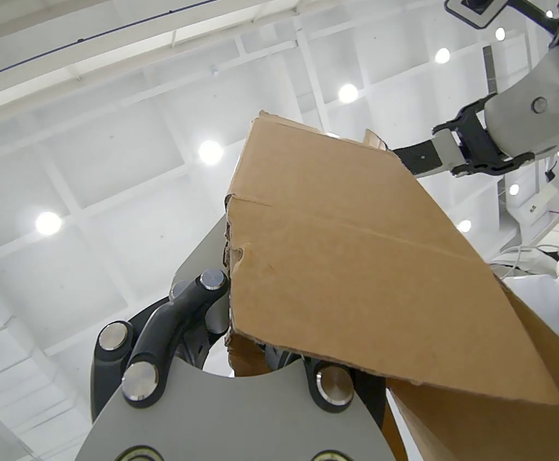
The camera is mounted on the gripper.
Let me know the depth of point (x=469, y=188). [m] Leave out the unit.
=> 4.6
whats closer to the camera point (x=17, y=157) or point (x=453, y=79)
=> point (x=17, y=157)
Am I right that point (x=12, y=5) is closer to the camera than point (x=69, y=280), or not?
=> Yes.
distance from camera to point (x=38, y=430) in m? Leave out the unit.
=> 3.6
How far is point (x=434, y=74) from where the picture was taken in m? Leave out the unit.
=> 3.9
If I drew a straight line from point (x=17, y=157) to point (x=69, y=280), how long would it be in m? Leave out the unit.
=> 2.0
